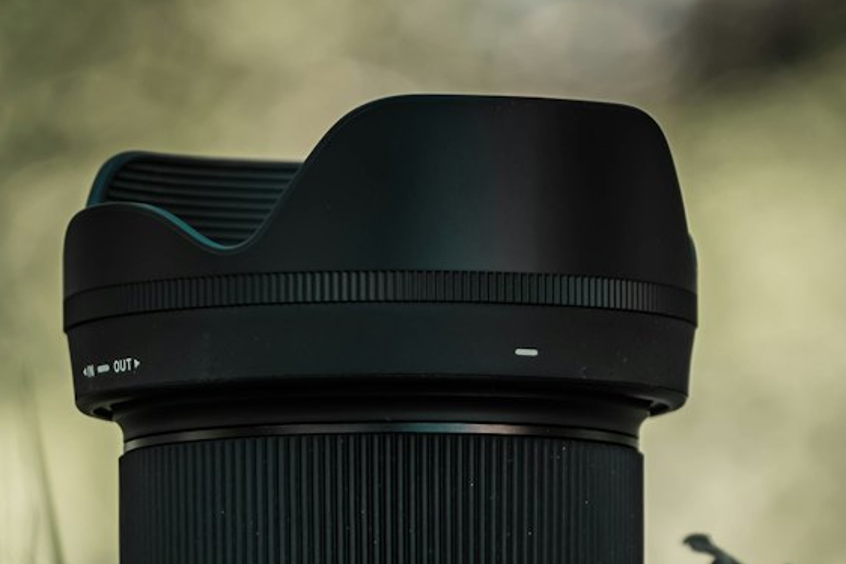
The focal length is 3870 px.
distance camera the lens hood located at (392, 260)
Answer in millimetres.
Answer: 533 millimetres.
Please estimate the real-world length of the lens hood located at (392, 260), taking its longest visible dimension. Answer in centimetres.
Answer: 8.7 centimetres.
